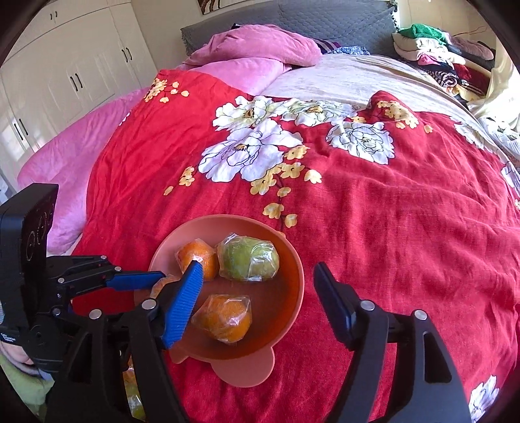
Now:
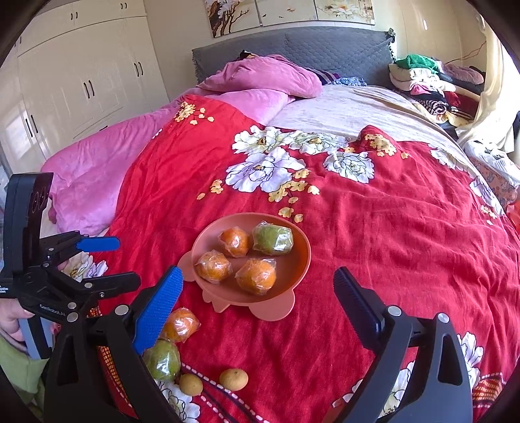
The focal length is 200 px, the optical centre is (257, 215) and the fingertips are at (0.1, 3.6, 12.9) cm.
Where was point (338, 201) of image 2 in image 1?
[348, 194]
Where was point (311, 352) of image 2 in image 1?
out of view
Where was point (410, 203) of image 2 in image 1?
[447, 197]
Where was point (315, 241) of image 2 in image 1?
[314, 260]
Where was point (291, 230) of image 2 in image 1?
[273, 246]
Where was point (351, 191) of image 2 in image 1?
[366, 177]
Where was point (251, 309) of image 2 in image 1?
[214, 369]
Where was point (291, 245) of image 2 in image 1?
[274, 270]
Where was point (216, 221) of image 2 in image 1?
[181, 226]
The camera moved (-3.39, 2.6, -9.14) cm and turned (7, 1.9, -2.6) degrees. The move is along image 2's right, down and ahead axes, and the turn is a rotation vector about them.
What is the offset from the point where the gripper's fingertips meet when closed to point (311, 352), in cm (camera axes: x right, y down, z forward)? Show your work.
In image 1: out of view, so can't triangulate
Depth by eye ≈ 15.0 cm
Right of the camera ≈ 5.1 cm
Down from the camera ≈ 12.9 cm
From the fingertips = (right, down, depth) - fingertips = (5.1, 12.9, 15.0) - (0.1, 3.6, 12.9) = (5.0, 9.3, 2.1) cm
Between the fingers? no
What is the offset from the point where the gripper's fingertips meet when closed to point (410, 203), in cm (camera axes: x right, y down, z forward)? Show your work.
In image 1: (447, 197)
Lens distortion: large, but it mostly cancels out here
Without the rotation = (447, 197) rotated by (-7, -1.9, 2.6) degrees = (435, 230)
Disparity in y = 230 - 203 = 27 px
Pixels from centre = 230 - 215 = 15 px
Depth = (focal length · move down - pixels from centre · move ahead) / disparity = (200 · 2.6 - 15 · (-9.14)) / 27 = (520 - (-137.1)) / 27 = 657.1 / 27 = 24.3 cm
Right of the camera ≈ 23.9 cm
Down from the camera ≈ -1.8 cm
From the fingertips = (right, down, depth) - fingertips = (23.9, -1.8, 24.3) - (0.1, 3.6, 12.9) = (23.8, -5.4, 11.4) cm
Between the fingers? no
